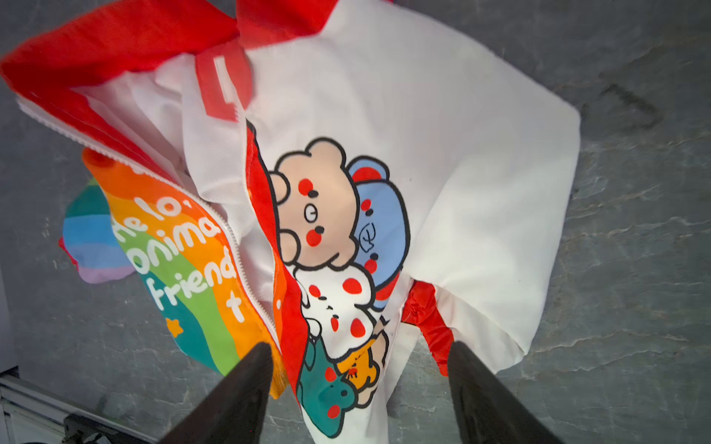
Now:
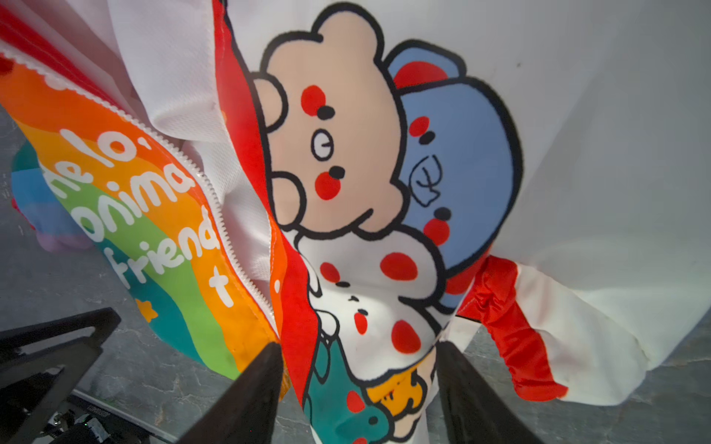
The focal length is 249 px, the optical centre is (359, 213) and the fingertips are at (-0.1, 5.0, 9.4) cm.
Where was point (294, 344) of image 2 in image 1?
[291, 346]
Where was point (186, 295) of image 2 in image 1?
[207, 314]
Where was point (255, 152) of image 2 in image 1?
[269, 216]
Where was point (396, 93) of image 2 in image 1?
[353, 184]
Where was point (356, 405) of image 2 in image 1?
[331, 376]
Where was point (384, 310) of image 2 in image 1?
[347, 313]
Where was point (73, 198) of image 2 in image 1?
[130, 241]
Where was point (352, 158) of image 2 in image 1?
[328, 221]
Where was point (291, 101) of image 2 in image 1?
[292, 187]
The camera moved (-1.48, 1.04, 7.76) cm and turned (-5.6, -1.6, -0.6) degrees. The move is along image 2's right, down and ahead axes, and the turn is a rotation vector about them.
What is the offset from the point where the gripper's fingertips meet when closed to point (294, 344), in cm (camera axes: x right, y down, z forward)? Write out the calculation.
In image 1: (291, 346)
Lens distortion: small, but non-square pixels can throw off triangulation
Depth by eye ≈ 15.9 cm
Right of the camera ≈ -4.1 cm
Down from the camera ≈ 7.8 cm
From the fingertips = (right, down, depth) - fingertips = (-4.1, 7.8, 15.9) - (-0.1, 5.0, 9.4) = (-4.0, 2.8, 6.5) cm
Between the fingers? no
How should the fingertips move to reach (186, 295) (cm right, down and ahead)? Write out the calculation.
In image 1: (207, 314)
Lens distortion: small
With the camera's turn undone = (207, 314) rotated by (5.6, 1.6, 0.6) degrees = (220, 284)
Shift in x = 220 - 186 = 34 px
Pixels from centre = 220 - 359 = -139 px
Depth = (focal length · move right - pixels from centre · move ahead) / shift = (249 · (-1.48) - (-139) · 7.76) / 34 = (-368.52 - (-1078.64)) / 34 = 710.12 / 34 = 20.9 cm
Right of the camera ≈ -14.6 cm
Down from the camera ≈ 6.5 cm
From the fingertips = (right, down, depth) - fingertips = (-14.6, 6.5, 20.9) - (-0.1, 5.0, 9.4) = (-14.5, 1.5, 11.5) cm
Between the fingers? no
